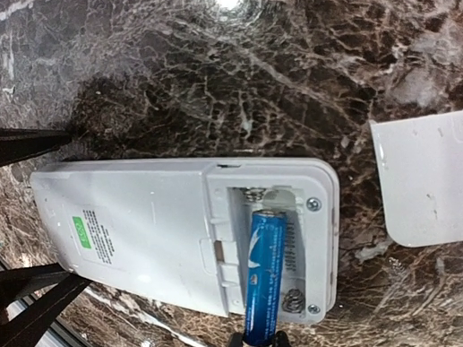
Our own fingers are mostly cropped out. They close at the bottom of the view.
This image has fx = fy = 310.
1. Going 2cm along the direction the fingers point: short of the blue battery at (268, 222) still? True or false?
false
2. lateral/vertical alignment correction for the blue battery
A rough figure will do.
0cm right, then 4cm up
